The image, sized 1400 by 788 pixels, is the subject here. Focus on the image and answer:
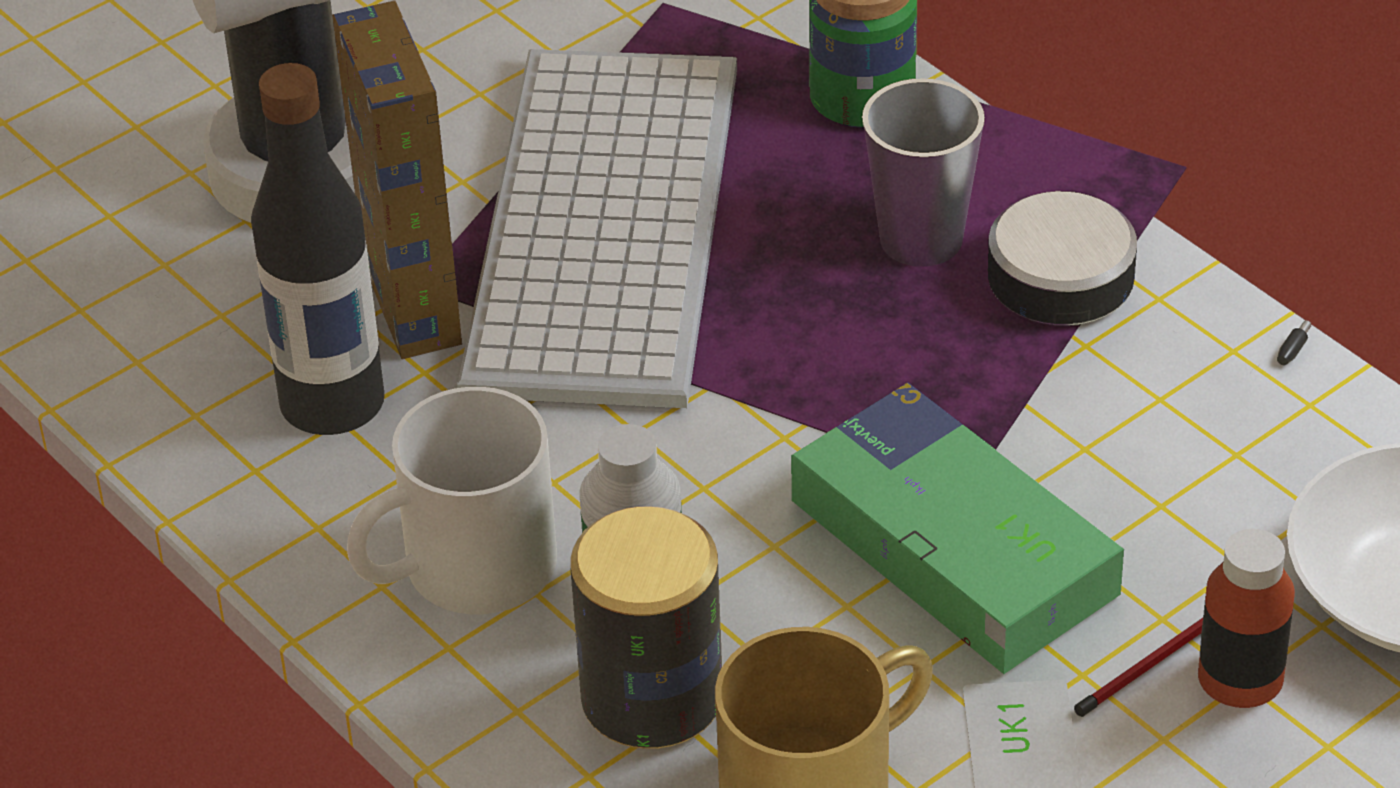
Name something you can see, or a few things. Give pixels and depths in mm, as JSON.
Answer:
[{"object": "can", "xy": [1062, 258], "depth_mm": 2073}, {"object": "box", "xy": [399, 177], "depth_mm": 1990}]

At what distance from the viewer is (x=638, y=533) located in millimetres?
1825

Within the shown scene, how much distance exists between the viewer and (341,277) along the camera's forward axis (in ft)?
6.45

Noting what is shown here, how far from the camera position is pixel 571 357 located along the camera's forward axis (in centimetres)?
205.2

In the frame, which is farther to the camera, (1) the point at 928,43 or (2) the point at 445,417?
(1) the point at 928,43

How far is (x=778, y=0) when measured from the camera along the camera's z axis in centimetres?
231.0

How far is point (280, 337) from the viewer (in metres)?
2.00

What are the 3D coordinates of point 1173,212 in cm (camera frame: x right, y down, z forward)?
(45.3, -17.4, 347.3)

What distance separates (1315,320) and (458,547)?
1.62 metres

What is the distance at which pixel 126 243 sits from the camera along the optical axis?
85.08 inches

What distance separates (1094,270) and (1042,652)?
10.37 inches

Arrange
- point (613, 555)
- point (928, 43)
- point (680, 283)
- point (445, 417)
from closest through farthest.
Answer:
point (613, 555) → point (445, 417) → point (680, 283) → point (928, 43)

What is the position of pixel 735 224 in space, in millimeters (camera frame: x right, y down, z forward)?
(21, -101, 2155)

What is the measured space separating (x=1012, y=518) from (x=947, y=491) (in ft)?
0.13

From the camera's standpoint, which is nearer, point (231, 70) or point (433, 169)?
point (433, 169)

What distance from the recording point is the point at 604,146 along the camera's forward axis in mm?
2184

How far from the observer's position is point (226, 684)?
3.08m

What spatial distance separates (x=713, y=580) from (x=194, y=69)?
2.107 ft
